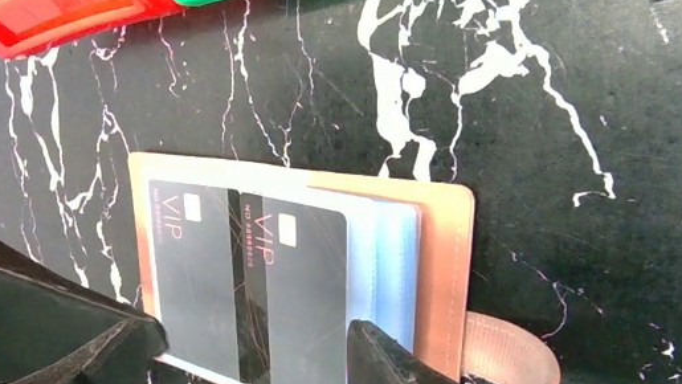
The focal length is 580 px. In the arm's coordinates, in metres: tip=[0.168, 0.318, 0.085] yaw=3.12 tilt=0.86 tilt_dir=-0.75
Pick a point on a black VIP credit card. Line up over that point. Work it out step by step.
Black VIP credit card: pixel (191, 229)
Going straight down, the gripper lands at: (355, 276)
Error right in the image ~ -0.083 m
Error up in the image ~ 0.000 m
Image right, in the arm's axes = (cos(yaw), sin(yaw)) = (cos(3.12), sin(3.12)) = (-1.000, 0.022)
Image up, in the arm's axes = (-sin(yaw), cos(yaw)) = (-0.022, -1.000)
Move = error right * image right + error up * image up = -0.083 * (-1.000, 0.022) + 0.000 * (-0.022, -1.000) = (0.083, -0.002) m
Target = tip + move = (0.168, 0.318) + (0.083, -0.002) = (0.251, 0.316) m
Length of the move = sqrt(0.083**2 + (-0.002)**2) = 0.083 m
Lined up before moving (within 0.02 m)? 0.083 >= 0.02, so no
